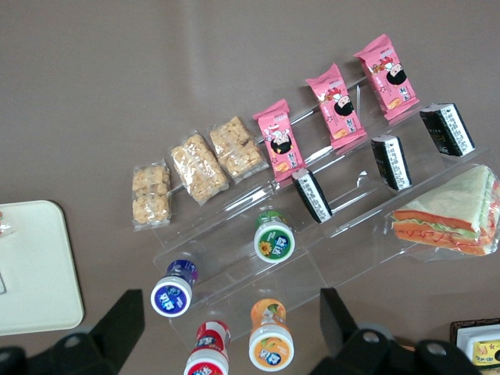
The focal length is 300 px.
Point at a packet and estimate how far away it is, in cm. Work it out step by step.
Location: (380, 62)
Opposite edges: (369, 43), (404, 111)
Span in the image = sqrt((404 - 369)^2 + (111 - 43)^2) = 76 px
True span ≈ 12.1 cm
Depth = focal length * true span / span in the image = 300 * 12.1 / 76 = 47.8 cm
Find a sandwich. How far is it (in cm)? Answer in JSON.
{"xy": [454, 216], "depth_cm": 33.0}
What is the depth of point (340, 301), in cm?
12.4
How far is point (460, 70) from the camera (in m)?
0.523
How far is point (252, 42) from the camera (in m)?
0.519
